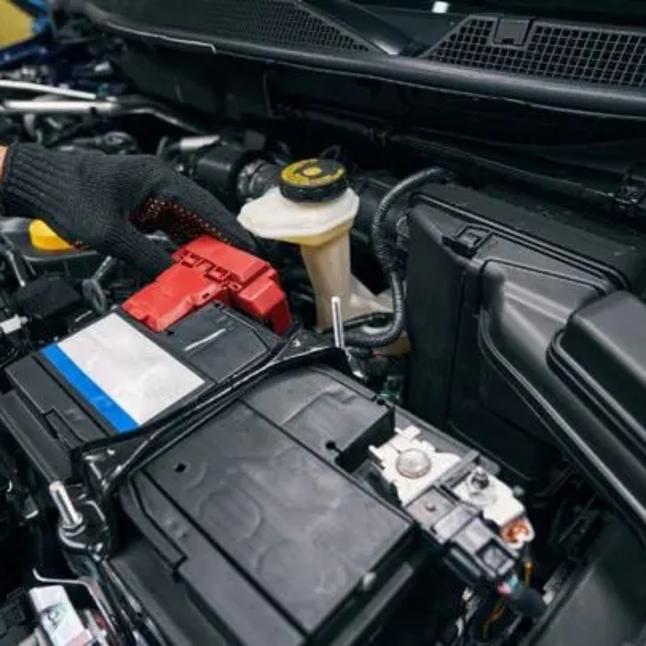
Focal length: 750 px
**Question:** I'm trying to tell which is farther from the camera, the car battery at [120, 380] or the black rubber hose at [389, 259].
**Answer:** The black rubber hose

